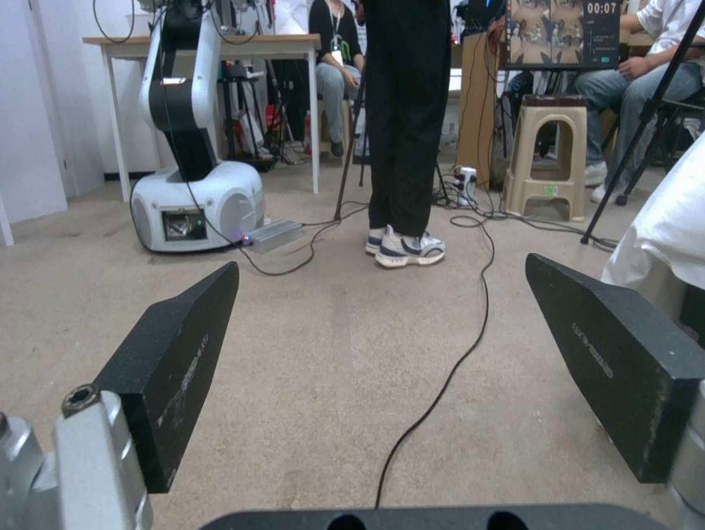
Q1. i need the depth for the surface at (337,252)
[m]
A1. ~1.457 m

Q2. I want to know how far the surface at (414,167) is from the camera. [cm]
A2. ~124.7 cm

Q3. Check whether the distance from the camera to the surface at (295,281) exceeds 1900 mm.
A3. no

